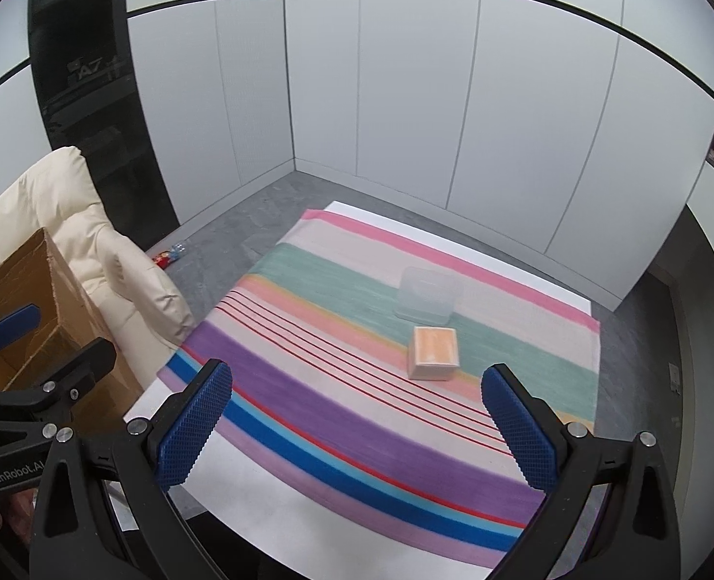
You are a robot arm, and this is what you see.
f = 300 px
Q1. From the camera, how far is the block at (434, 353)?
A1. Looks like 12.7 in.

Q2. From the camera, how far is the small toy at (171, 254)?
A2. Looks like 42.8 in.

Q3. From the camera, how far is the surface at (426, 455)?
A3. Looks like 11.3 in.

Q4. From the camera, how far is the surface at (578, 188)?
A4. Looks like 31.5 in.

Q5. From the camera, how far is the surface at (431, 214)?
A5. Looks like 50.6 in.

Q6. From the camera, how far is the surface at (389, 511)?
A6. Looks like 9.7 in.

